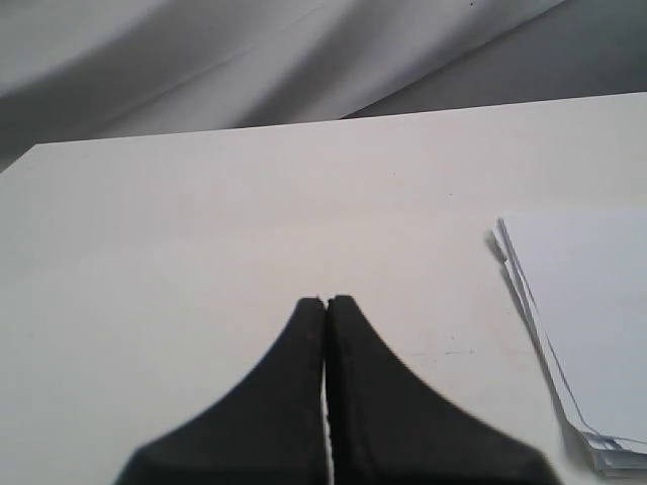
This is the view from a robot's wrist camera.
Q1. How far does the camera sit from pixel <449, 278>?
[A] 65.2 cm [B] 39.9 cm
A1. B

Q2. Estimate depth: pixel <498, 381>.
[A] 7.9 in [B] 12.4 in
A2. B

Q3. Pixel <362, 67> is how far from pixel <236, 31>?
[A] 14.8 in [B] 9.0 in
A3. B

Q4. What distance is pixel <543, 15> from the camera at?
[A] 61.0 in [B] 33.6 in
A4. B

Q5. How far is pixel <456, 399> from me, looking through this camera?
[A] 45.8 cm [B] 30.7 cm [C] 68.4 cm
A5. B

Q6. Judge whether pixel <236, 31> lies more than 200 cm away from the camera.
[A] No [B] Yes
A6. A

